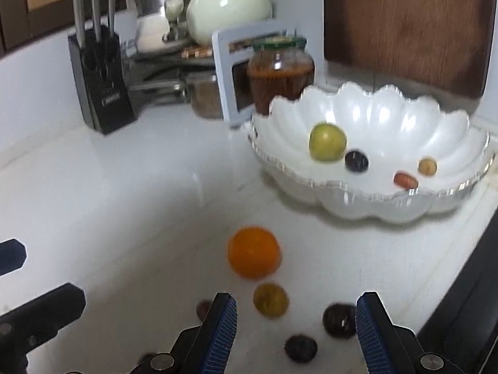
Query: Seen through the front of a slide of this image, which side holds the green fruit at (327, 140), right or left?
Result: Right.
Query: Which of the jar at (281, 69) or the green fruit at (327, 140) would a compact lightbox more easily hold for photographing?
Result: The green fruit.
